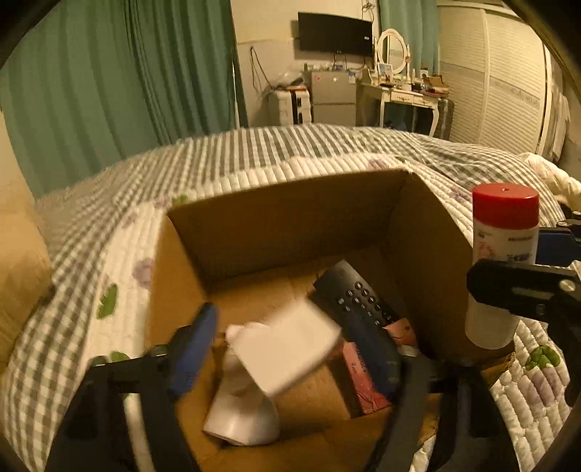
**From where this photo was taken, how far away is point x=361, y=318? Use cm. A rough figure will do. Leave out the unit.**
9

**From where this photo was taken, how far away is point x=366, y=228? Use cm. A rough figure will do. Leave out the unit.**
23

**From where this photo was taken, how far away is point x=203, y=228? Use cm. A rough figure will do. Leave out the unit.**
18

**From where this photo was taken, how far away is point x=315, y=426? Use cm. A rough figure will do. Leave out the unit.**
14

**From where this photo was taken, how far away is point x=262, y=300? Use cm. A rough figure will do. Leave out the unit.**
22

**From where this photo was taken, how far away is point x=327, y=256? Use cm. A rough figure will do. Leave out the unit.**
25

